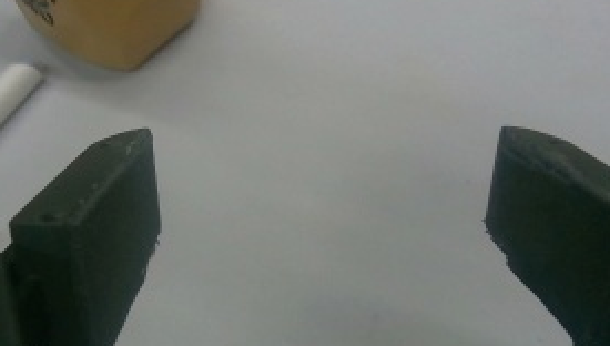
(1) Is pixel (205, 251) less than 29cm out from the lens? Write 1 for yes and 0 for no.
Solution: 1
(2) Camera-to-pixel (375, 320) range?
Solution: Approx. 15.3cm
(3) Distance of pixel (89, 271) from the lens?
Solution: Approx. 6.9cm
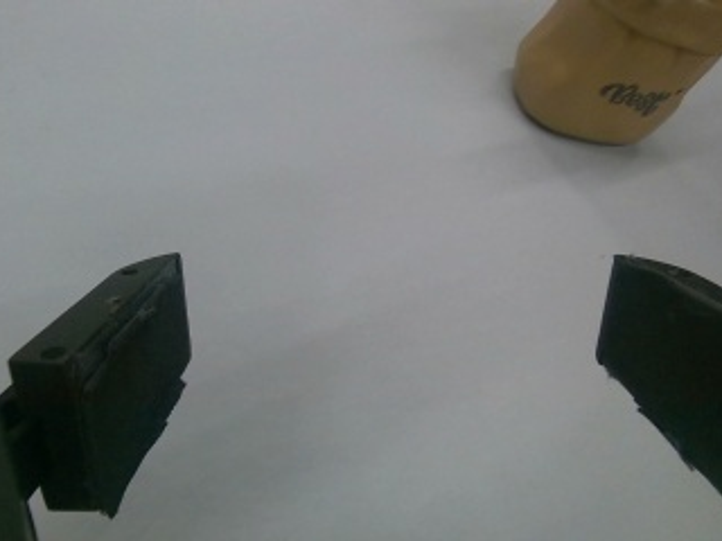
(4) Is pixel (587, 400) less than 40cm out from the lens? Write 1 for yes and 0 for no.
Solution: 1
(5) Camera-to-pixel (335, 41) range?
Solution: Approx. 25.9cm
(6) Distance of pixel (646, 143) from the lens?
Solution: Approx. 28.3cm
